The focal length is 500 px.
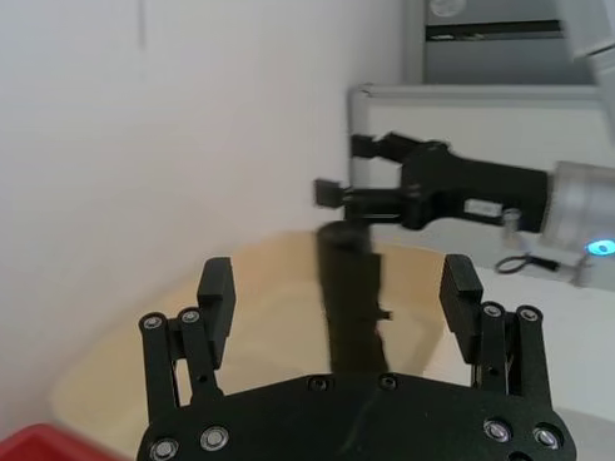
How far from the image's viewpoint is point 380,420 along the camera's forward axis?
0.104 meters

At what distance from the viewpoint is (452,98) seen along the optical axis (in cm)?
81.4

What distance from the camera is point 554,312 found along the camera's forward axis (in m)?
0.562

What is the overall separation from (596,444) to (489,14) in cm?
91.9

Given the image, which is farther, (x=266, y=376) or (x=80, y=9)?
(x=266, y=376)

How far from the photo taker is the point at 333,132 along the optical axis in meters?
0.864

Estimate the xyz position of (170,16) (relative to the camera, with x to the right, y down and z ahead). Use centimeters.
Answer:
(-13.5, -21.2, 49.5)

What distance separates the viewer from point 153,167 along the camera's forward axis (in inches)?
19.81

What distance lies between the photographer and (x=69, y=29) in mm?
402

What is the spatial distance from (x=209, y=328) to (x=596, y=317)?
0.538 meters

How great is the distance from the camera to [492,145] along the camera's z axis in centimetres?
81.1

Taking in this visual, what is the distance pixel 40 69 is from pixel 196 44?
0.607 feet

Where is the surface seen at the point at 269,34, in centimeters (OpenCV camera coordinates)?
(-4.9, -25.8, 64.9)

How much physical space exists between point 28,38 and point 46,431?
28.1 cm

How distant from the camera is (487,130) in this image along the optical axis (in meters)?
0.806

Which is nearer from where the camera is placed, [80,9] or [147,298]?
[80,9]

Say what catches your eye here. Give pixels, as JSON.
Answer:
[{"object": "garbage bag", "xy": [353, 295]}]

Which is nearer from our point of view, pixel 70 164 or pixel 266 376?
pixel 70 164
